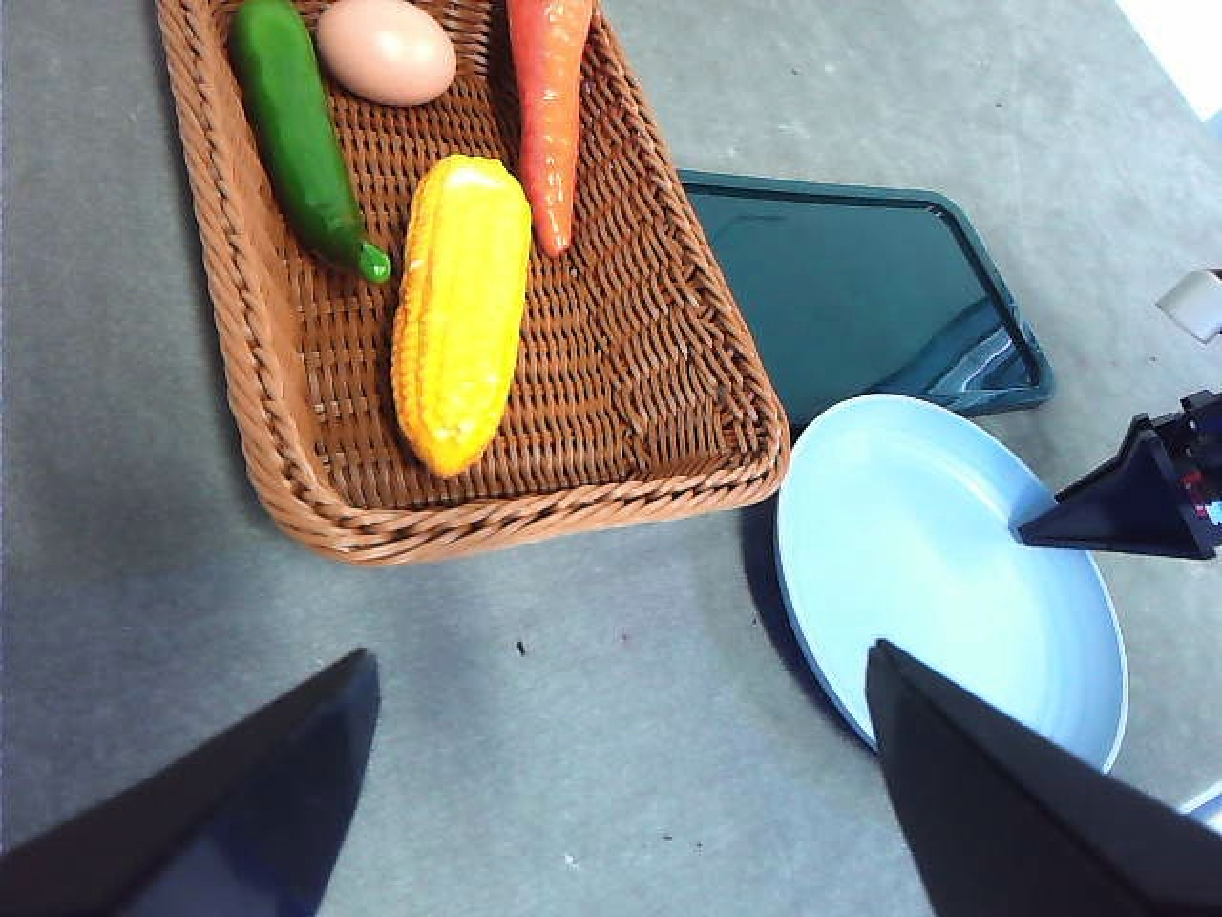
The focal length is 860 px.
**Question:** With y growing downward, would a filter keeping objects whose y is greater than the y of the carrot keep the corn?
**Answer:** yes

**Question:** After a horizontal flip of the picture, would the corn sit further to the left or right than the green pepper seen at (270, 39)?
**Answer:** left

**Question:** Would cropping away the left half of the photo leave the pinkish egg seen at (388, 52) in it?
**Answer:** no

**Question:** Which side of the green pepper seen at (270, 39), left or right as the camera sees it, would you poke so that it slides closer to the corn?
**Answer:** left

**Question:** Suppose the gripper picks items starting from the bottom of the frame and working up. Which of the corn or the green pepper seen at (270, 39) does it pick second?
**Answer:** the green pepper

